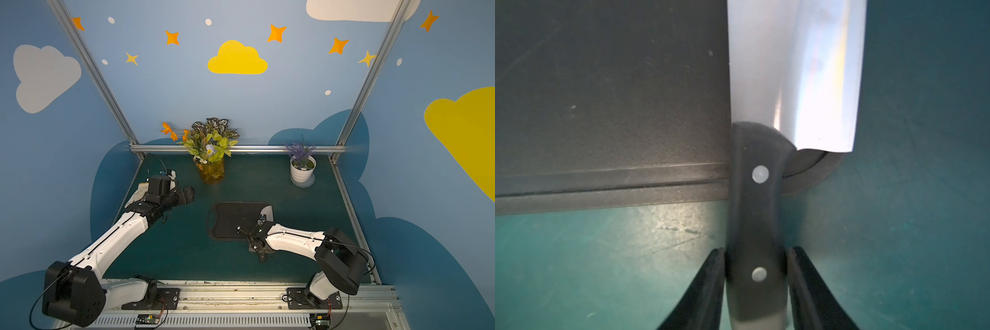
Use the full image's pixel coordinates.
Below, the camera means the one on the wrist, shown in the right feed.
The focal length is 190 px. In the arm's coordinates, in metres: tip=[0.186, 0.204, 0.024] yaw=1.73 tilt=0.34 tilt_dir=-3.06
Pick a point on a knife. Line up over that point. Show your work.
Knife: at (793, 86)
Going straight down, the gripper lands at: (752, 267)
Error right in the image ≈ 0.019 m
Error up in the image ≈ 0.084 m
Image right, in the arm's axes = (cos(yaw), sin(yaw)) = (cos(1.73), sin(1.73)) = (-0.159, 0.987)
Image up, in the arm's axes = (-sin(yaw), cos(yaw)) = (-0.987, -0.159)
Move = error right · image right + error up · image up = 0.019 · (-0.159, 0.987) + 0.084 · (-0.987, -0.159) = (-0.086, 0.005) m
New position = tip + move = (0.186, 0.204) + (-0.086, 0.005) = (0.100, 0.209) m
Length of the move = √((-0.086)² + 0.005²) = 0.086 m
Lined up before the move (within 0.02 m)? 0.086 ≥ 0.02, so no
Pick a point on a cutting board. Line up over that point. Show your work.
Cutting board: at (602, 86)
Going straight down, the gripper lands at: (752, 267)
Error right in the image ≈ -0.079 m
Error up in the image ≈ 0.087 m
Image right, in the arm's axes = (cos(yaw), sin(yaw)) = (cos(1.73), sin(1.73)) = (-0.159, 0.987)
Image up, in the arm's axes = (-sin(yaw), cos(yaw)) = (-0.987, -0.159)
Move = error right · image right + error up · image up = -0.079 · (-0.159, 0.987) + 0.087 · (-0.987, -0.159) = (-0.073, -0.092) m
New position = tip + move = (0.186, 0.204) + (-0.073, -0.092) = (0.113, 0.112) m
Length of the move = √((-0.073)² + (-0.092)²) = 0.117 m
Lined up before the move (within 0.02 m)? 0.117 ≥ 0.02, so no
